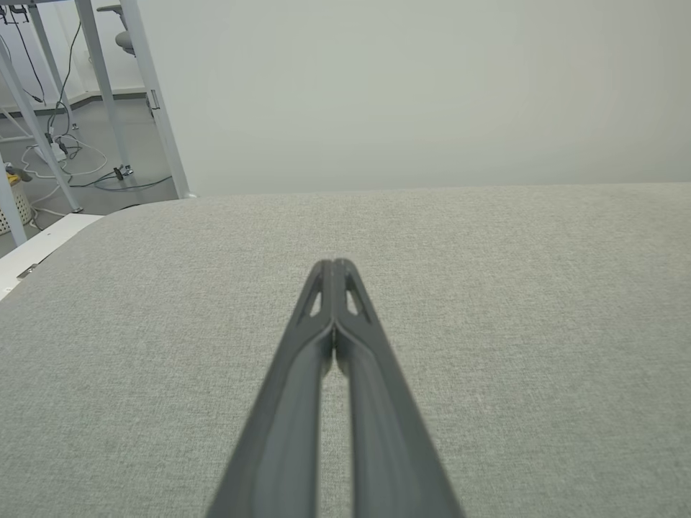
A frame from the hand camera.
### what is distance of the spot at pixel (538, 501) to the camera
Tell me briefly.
About 18.9 cm from the camera.

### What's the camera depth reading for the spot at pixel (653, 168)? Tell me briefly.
Somewhere near 69.8 cm.

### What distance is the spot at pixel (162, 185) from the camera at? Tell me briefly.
Around 143.0 cm.

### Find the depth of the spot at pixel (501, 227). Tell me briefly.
Its depth is about 38.1 cm.

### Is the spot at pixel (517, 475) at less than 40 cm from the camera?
Yes

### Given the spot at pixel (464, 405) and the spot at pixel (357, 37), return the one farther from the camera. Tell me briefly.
Farther: the spot at pixel (357, 37)

